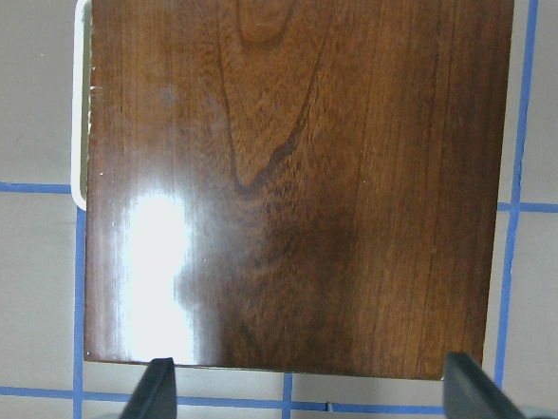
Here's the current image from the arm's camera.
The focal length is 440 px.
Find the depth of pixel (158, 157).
Roughly 29.4 centimetres from the viewpoint.
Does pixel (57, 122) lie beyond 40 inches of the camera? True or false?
False
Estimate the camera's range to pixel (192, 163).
Somewhere near 29.5 centimetres.
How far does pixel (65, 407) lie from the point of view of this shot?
I'd say 51.5 centimetres.
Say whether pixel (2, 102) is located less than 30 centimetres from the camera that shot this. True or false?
False
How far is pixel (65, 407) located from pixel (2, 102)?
Looks like 35.8 centimetres.
